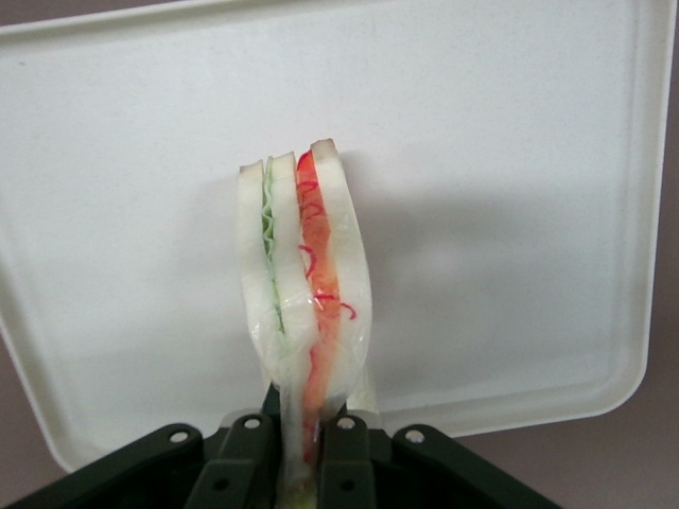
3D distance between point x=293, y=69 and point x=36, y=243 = 172 millimetres
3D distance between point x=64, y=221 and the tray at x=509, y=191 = 250 millimetres
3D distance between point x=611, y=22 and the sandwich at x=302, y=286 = 209 millimetres
